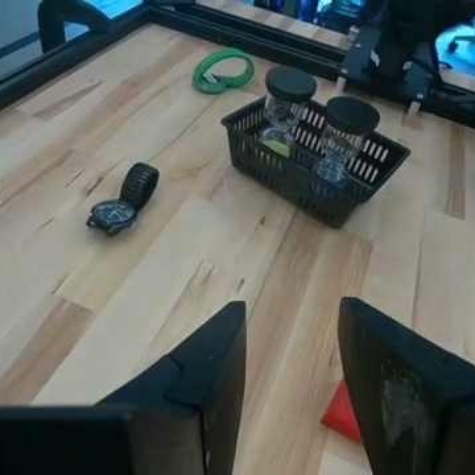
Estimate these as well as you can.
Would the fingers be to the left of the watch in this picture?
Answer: no
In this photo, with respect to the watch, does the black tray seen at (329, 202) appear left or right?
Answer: right
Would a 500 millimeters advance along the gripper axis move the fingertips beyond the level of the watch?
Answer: yes
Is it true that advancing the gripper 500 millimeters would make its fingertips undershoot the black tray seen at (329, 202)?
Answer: no
